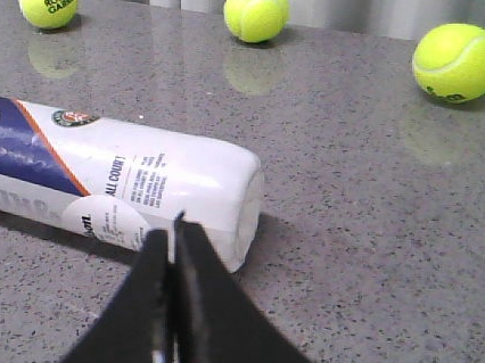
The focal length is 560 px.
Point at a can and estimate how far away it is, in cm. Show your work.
Location: (91, 175)
Endpoints: (78, 232), (102, 117)
Size in the image = sqrt((102 - 78)^2 + (232 - 117)^2) = 117 px
Real size ≈ 6.9 cm
Distance from the camera = focal length * real size / size in the image = 560 * 6.9 / 117 = 33.0 cm
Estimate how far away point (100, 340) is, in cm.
7.4
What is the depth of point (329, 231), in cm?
35.7
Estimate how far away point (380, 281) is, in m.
0.320
